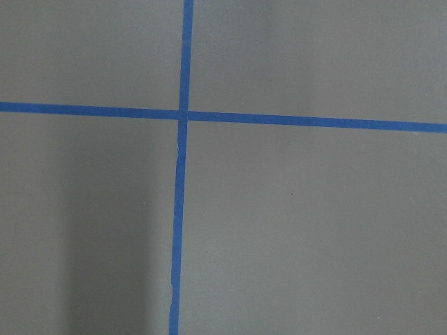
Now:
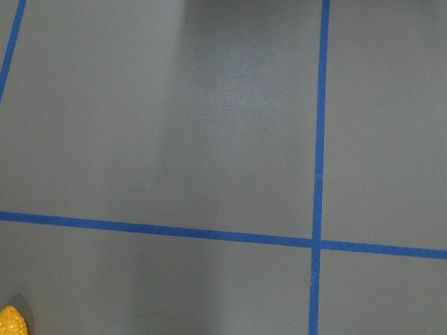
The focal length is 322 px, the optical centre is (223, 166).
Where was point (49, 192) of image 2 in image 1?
out of view
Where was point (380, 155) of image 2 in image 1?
[256, 17]
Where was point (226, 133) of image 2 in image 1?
out of view
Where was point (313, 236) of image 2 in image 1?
[180, 108]
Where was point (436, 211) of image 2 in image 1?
[312, 78]
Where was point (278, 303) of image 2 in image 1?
[143, 176]
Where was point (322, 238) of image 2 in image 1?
[189, 109]
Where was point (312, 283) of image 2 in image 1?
[178, 155]
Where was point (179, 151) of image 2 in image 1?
[27, 17]
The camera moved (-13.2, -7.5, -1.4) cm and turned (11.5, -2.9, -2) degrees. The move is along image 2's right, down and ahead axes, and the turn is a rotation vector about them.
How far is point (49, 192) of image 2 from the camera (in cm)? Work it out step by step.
Match in image 1: out of view, so can't triangulate
Estimated depth ≈ 37.5 cm
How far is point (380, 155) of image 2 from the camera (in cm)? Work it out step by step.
Match in image 1: (256, 17)
Lens distortion: small
With the camera's turn undone = (256, 17) rotated by (-11.5, 2.9, 2) degrees = (274, 90)
Shift in x = 274 − 380 = -106 px
Pixels from centre = 274 − 223 = 51 px
Depth = (focal length × move right − pixels from centre × move ahead) ÷ shift = (322 × (-13.2) − 51 × (-1.4)) ÷ (-106) = (-4250.4 − (-71.4)) ÷ (-106) = -4179 ÷ (-106) = 39.4 cm
